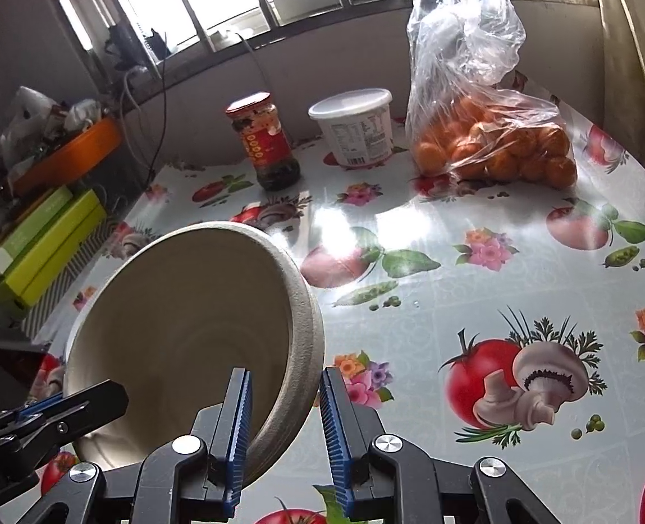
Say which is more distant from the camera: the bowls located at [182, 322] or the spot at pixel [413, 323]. I think the spot at pixel [413, 323].
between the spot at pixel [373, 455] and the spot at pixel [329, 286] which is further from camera The farther one is the spot at pixel [329, 286].
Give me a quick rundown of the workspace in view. A gripper with two dark jaws reaches over a table with a shiny cover printed with vegetables and flowers, next to a large beige bowl-like container tipped toward the camera. Behind it are a red-lidded jar, a white lidded tub and a clear plastic bag of orange round items. A window is at the top, with clutter including green and orange items on the left.
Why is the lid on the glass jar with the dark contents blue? It isn't blue; the jar's lid is red.
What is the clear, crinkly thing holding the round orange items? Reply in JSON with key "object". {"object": "plastic bag"}
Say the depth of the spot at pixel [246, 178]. Maybe 581 mm.
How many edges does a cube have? A cube has 12 edges.
